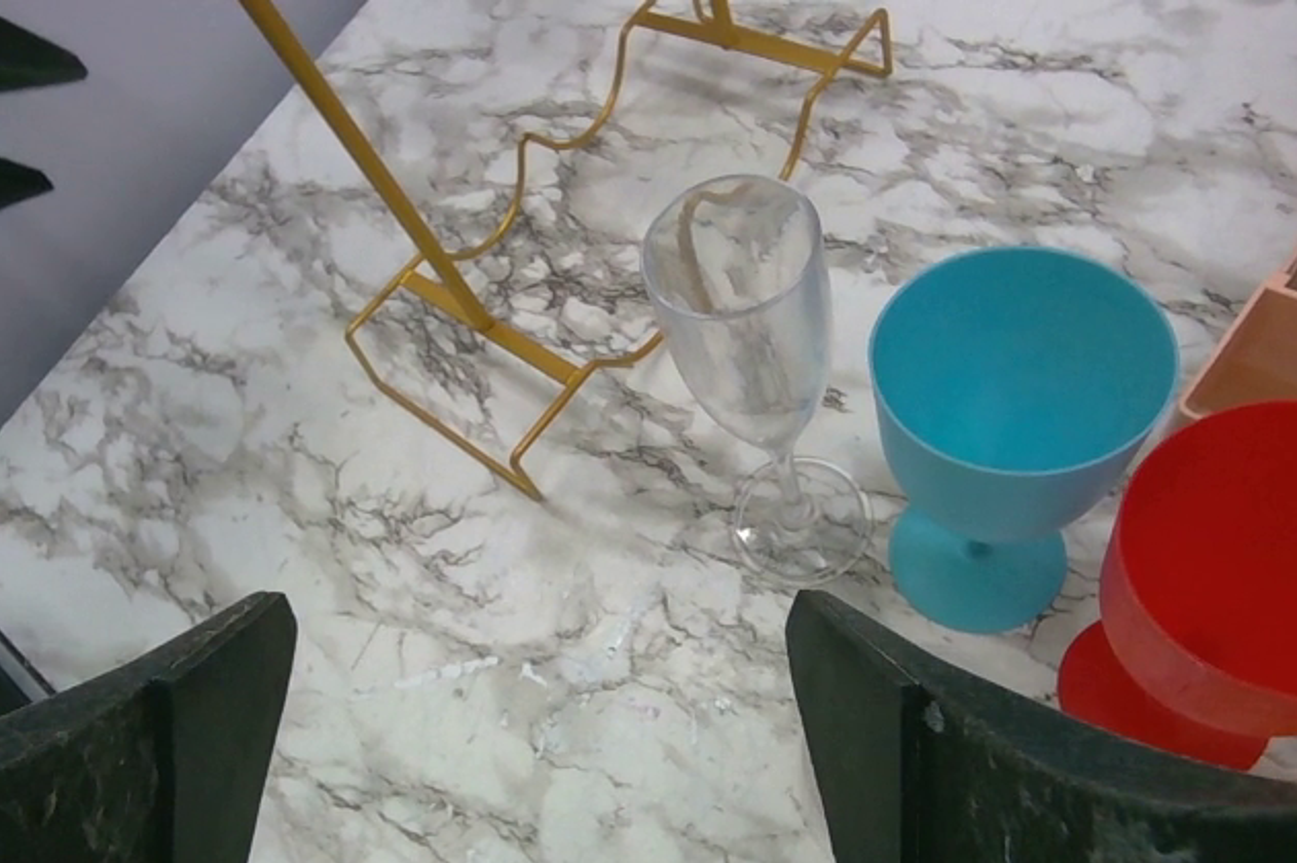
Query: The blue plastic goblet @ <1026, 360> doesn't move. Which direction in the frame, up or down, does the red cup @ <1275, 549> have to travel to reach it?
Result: up
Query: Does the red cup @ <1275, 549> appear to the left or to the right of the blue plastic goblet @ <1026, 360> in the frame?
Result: right
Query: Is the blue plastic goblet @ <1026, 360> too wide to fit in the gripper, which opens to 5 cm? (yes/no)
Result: yes
